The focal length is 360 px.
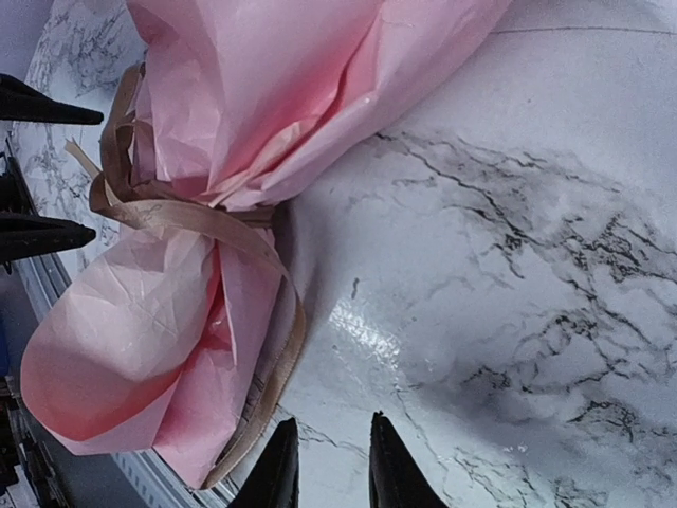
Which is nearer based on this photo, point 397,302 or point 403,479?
point 403,479

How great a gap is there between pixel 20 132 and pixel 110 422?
1.899 feet

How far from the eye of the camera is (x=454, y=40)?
0.072 m

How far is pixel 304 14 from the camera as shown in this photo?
0.068 metres

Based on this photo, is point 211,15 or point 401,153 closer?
point 211,15

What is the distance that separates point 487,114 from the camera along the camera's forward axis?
10.8 cm

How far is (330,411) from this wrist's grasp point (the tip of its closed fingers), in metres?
0.048

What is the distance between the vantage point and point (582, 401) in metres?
0.093

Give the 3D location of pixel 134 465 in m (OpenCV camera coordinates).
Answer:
(-0.163, 0.178, 0.239)

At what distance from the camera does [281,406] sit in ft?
0.500

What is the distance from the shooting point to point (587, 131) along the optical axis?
0.091 m

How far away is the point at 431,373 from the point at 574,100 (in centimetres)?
10.5

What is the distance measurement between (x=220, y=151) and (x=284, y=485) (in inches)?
3.44

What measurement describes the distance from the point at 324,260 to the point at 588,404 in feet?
0.361

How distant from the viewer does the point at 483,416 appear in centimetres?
11.0

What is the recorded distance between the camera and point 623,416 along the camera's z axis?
8.5 cm

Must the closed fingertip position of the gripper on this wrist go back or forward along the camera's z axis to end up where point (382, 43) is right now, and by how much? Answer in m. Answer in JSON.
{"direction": "back", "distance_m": 0.024}

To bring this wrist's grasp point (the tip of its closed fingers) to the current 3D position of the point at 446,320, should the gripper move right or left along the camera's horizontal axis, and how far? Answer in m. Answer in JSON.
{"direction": "right", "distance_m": 0.038}

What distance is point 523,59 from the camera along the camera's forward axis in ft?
0.327

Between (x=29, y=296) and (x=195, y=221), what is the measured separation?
17.60 inches

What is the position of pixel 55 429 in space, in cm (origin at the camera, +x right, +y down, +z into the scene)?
(-9.0, 5.8, 8.6)

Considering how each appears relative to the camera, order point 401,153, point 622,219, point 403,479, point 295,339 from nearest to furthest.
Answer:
1. point 403,479
2. point 622,219
3. point 401,153
4. point 295,339

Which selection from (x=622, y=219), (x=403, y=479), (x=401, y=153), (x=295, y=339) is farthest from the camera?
(x=295, y=339)

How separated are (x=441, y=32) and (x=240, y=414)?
0.151 meters

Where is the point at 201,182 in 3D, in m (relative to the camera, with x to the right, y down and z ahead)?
(-0.046, -0.025, 0.125)

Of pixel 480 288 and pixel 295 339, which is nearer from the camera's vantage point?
pixel 480 288

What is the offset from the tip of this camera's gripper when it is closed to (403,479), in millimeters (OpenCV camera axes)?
(14, -5, -30)
